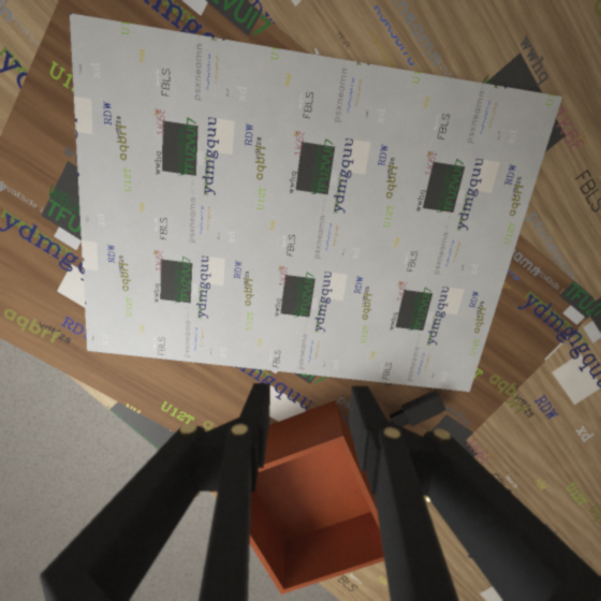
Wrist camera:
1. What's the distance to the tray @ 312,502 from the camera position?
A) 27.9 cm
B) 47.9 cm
A)
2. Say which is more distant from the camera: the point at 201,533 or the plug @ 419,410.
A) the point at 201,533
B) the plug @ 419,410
A)
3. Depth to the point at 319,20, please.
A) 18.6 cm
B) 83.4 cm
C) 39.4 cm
A)
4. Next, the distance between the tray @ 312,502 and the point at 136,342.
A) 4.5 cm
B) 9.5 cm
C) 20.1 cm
C)
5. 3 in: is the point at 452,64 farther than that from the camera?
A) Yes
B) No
A)
